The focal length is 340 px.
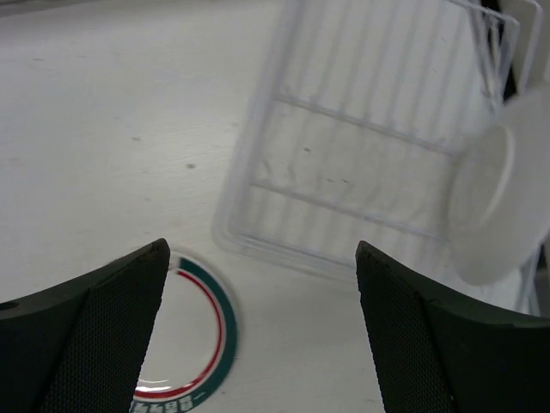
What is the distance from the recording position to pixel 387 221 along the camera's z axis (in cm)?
42.8

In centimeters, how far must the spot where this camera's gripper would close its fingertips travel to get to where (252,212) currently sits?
27.0

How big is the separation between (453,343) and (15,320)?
8.6 cm

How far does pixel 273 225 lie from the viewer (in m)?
0.419

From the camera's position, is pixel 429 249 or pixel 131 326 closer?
pixel 131 326

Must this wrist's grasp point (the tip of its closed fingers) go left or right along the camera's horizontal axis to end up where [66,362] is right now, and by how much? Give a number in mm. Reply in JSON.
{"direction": "left", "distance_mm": 42}

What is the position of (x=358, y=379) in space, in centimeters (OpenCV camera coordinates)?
(10.7, 21.5, 42.8)

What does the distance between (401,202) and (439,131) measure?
0.105m

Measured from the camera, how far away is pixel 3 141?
398 mm

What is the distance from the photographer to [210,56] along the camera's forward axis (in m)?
0.412

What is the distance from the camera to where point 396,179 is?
0.428m

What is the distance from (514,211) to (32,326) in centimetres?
32.6

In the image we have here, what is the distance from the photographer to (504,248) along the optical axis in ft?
0.934

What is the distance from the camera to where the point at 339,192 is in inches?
16.68

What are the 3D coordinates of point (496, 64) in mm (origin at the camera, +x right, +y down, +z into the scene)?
(290, -192, 437)

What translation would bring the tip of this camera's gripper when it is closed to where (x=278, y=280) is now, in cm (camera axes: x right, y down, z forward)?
(1.0, 7.0, 27.1)

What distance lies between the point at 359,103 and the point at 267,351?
33.2 cm

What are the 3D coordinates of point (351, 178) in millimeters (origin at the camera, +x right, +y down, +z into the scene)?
(95, -42, 424)

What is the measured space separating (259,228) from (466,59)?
34.5 centimetres

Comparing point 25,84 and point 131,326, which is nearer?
point 131,326

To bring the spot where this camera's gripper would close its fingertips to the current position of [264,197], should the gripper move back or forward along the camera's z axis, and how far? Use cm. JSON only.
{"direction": "forward", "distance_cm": 26.9}

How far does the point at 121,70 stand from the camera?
0.405 meters

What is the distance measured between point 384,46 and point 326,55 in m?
0.077

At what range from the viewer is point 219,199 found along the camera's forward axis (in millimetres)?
415
